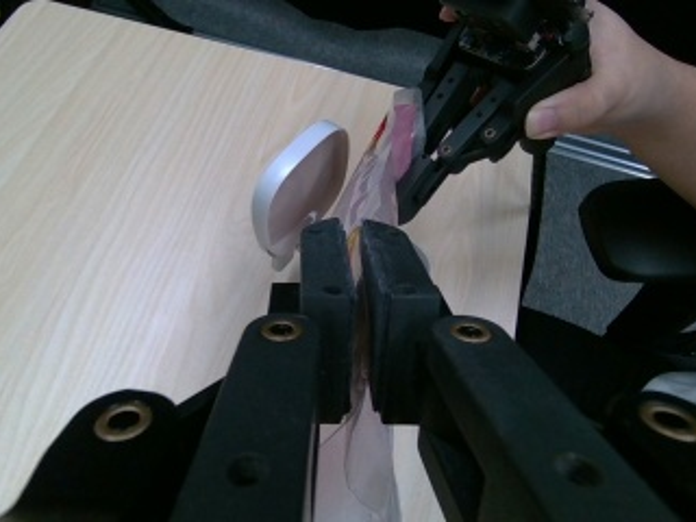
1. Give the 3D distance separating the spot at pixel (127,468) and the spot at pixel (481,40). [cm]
28.3 centimeters
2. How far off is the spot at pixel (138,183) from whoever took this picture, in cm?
43.1 centimeters
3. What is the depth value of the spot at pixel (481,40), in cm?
27.1 centimeters
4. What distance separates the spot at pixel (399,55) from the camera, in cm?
129.9 centimeters
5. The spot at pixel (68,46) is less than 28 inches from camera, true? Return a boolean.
true
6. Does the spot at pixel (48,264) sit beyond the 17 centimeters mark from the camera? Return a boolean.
true
